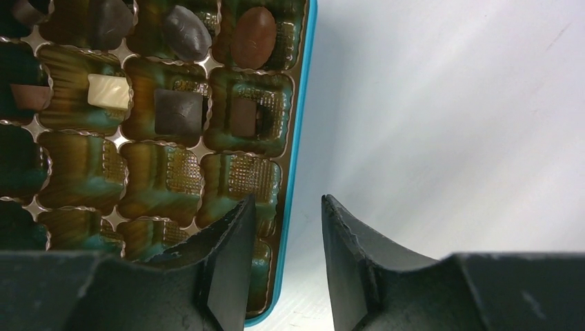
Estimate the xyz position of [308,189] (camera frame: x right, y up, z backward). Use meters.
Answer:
(0.012, -0.016, -0.204)

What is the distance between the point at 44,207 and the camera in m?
0.159

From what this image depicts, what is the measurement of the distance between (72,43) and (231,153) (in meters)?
0.106

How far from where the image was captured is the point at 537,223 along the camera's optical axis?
0.671 feet

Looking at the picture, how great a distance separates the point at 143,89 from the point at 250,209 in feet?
0.331

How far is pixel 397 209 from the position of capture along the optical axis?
0.205 meters

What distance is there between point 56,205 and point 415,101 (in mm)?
222

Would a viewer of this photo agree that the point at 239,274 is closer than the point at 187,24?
Yes

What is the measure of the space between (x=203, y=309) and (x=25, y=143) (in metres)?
0.176

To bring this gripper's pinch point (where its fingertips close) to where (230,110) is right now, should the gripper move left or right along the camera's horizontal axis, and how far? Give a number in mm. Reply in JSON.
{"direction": "left", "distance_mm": 34}

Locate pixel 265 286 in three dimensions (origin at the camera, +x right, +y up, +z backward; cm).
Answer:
(-1.4, -6.4, -16.0)

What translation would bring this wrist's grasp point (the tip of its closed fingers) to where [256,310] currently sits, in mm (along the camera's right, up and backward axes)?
(-17, -59, -7)

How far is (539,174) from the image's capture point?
0.200 meters

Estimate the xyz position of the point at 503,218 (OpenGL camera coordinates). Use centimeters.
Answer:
(14.7, -3.6, -20.5)

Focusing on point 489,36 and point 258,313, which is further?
point 489,36

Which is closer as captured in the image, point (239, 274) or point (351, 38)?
point (239, 274)

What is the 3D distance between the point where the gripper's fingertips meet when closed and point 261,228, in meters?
0.030

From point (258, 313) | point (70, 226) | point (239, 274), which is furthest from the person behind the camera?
point (70, 226)

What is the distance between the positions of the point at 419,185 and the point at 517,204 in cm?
6.9

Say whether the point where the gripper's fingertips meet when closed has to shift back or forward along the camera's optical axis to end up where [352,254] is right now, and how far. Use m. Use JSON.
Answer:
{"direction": "back", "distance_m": 0.074}

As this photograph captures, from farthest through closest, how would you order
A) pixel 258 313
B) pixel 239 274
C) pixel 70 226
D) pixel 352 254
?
1. pixel 70 226
2. pixel 258 313
3. pixel 239 274
4. pixel 352 254

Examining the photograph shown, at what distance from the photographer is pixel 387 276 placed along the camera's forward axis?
0.046 m

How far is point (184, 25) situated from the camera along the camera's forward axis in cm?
16.4

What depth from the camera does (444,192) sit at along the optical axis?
202 millimetres

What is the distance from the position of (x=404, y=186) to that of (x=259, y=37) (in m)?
0.132

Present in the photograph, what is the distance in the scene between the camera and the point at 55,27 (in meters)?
0.157

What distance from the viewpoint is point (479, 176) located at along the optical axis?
20.0 centimetres
